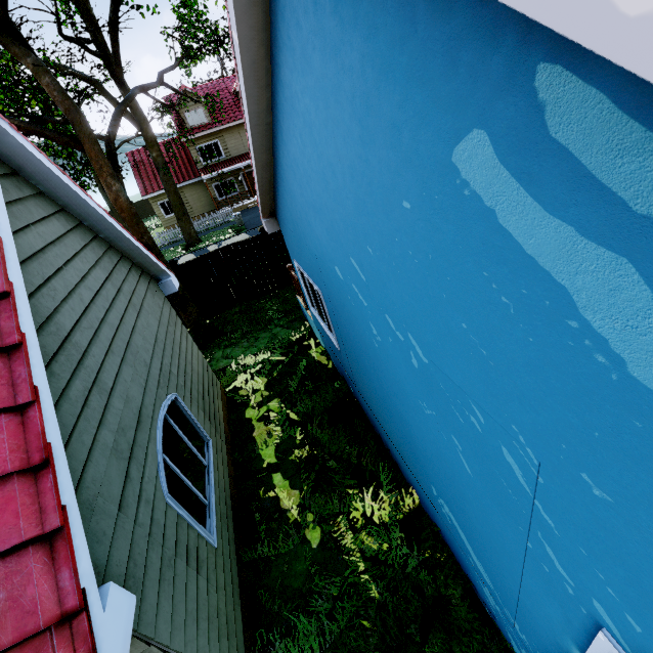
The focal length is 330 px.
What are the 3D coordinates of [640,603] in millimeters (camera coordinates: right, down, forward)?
(1391, 1228, 1452)

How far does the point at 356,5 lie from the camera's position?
1601mm

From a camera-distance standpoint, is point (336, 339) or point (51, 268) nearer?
point (51, 268)

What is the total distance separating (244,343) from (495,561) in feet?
29.3

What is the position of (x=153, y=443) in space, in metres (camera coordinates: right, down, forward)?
(-2.16, 1.46, 4.09)

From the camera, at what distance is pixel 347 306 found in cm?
445

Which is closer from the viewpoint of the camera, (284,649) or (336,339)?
(284,649)

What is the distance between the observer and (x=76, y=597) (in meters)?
1.93

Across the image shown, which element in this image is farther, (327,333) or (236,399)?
(236,399)

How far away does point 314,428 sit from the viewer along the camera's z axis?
7.03 m

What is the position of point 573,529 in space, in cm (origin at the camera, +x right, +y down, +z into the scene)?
(128, 105, 169)

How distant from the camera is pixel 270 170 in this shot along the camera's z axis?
5.46m

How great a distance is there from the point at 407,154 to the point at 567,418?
1.46 m

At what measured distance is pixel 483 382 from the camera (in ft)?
6.33

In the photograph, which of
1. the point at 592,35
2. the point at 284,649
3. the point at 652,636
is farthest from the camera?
the point at 284,649

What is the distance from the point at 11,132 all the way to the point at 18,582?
409cm

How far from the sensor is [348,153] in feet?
7.84

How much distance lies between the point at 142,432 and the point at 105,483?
1003 mm

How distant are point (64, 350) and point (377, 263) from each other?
10.4 ft

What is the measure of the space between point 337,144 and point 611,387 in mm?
2309

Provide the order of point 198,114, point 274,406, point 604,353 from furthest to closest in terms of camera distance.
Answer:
point 198,114 > point 274,406 > point 604,353

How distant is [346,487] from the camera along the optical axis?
5960mm

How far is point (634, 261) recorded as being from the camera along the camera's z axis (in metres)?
0.91
